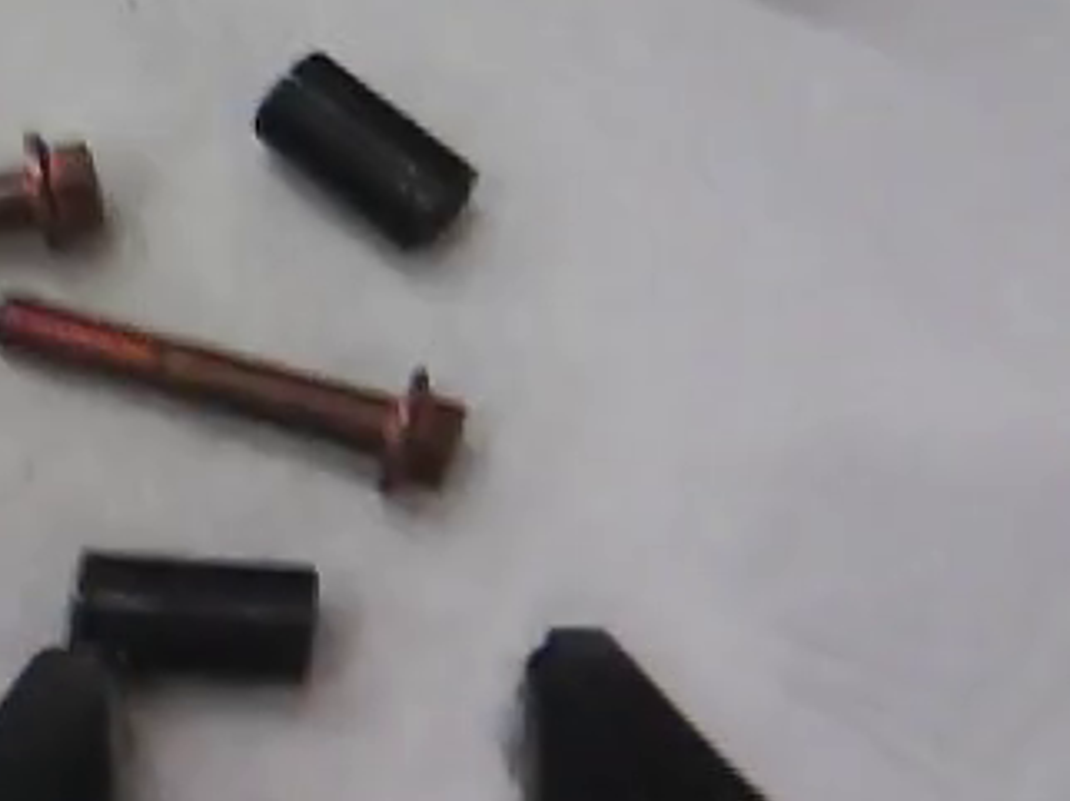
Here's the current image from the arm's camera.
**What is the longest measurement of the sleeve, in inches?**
That's around 1.3 inches.

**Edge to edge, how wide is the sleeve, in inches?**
Maybe 0.6 inches.

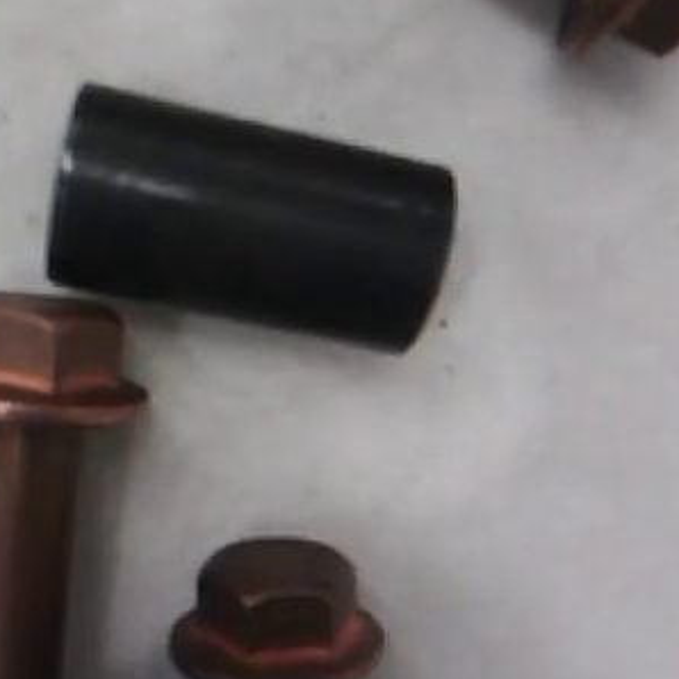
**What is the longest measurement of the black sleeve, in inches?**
That's around 1.3 inches.

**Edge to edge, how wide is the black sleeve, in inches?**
Maybe 0.6 inches.

